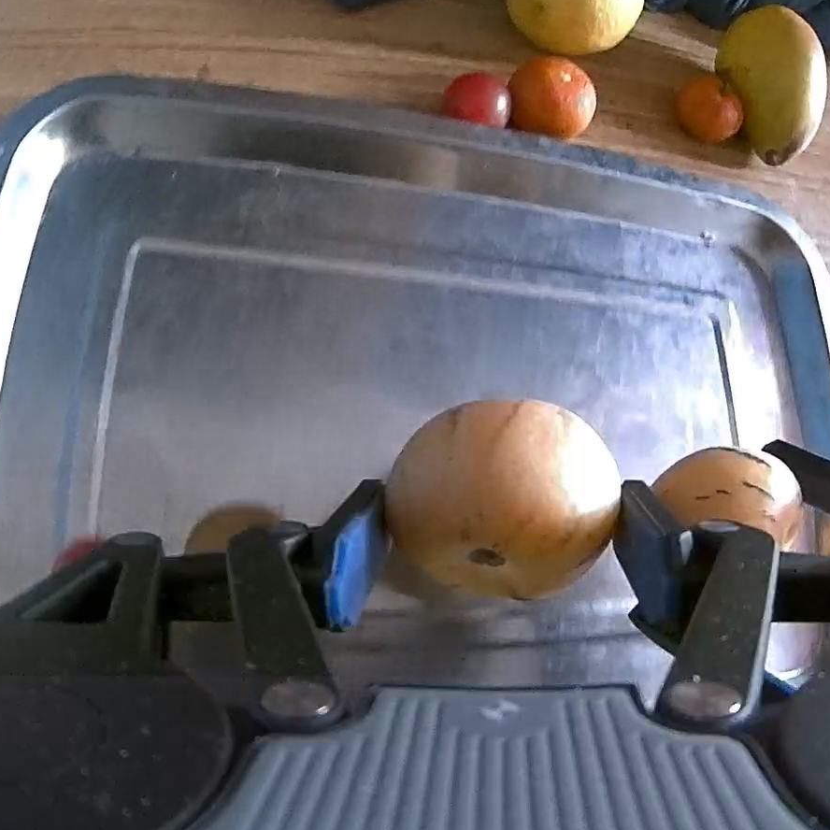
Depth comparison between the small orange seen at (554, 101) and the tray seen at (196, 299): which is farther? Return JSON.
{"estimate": "small orange"}
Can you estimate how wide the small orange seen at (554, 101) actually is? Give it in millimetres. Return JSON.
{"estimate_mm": 32}
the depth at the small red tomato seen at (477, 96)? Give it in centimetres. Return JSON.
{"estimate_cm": 22.8}
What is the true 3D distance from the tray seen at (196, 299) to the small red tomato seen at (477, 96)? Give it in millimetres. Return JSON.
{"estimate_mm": 115}
